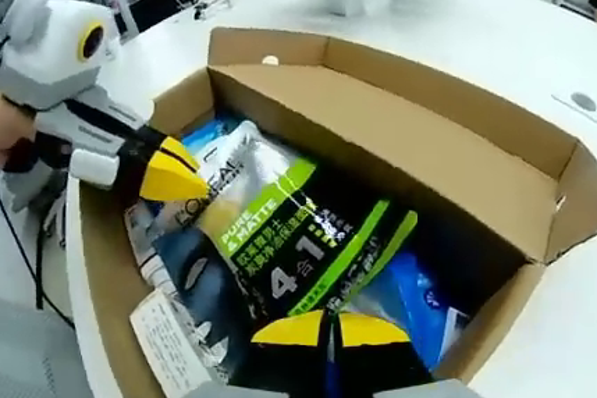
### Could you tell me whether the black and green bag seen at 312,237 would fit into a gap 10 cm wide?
yes

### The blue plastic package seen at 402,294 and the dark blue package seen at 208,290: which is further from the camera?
dark blue package

